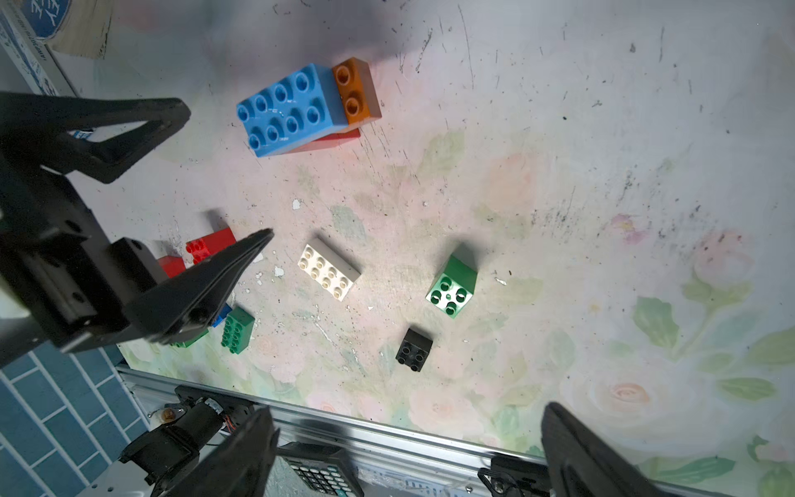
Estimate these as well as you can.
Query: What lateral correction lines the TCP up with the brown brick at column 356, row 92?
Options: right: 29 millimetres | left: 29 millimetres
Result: left: 29 millimetres
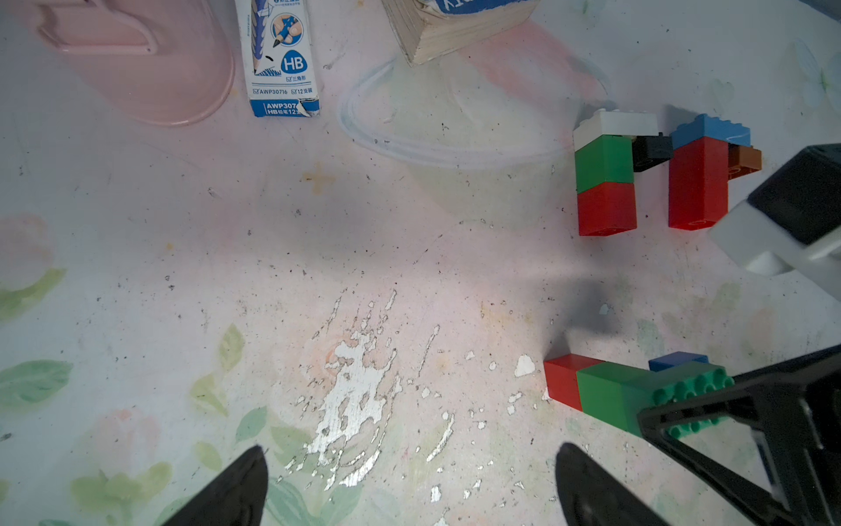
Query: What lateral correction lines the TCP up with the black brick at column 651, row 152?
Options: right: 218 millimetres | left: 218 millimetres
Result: right: 218 millimetres
